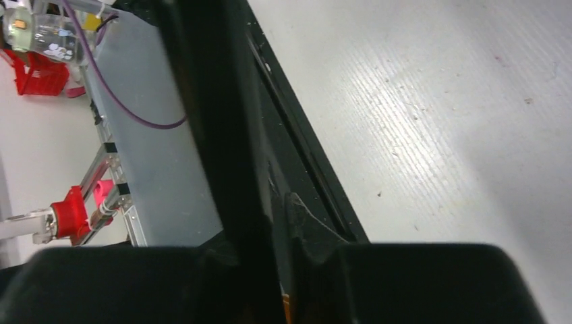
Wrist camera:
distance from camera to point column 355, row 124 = 33.8 cm
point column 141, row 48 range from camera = 63.8 cm
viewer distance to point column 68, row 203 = 90.5 cm
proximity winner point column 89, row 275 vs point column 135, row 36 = point column 89, row 275
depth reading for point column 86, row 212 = 91.0 cm
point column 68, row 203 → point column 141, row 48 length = 58.8 cm
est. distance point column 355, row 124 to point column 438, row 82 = 9.5 cm
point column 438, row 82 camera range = 28.0 cm
